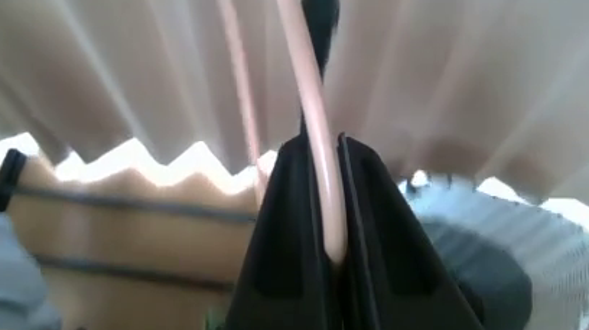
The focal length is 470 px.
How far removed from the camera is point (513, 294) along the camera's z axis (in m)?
0.803

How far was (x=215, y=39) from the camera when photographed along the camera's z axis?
2.580 feet

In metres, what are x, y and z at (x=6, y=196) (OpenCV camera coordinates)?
(-0.671, 0.074, 1.082)

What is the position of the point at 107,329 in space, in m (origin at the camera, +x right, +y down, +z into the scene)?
(-0.398, 0.351, 0.989)

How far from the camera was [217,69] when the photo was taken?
86.8cm

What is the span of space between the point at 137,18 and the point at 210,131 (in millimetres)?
383

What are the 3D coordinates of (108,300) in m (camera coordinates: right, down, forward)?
(-0.403, 0.295, 1.009)

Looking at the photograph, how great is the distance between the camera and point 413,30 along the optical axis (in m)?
0.776

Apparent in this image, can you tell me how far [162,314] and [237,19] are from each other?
645 mm

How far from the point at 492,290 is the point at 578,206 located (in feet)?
1.642

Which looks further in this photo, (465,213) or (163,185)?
(163,185)

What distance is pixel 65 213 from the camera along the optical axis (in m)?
1.075

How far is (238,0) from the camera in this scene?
68.8 centimetres

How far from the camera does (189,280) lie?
103.0 cm

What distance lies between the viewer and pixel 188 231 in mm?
1068

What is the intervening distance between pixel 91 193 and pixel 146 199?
13.1 cm

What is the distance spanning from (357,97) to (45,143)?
708mm

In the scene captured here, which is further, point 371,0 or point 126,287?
point 126,287

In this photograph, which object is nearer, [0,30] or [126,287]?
[0,30]

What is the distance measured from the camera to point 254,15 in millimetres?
713

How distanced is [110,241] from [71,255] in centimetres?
9.0
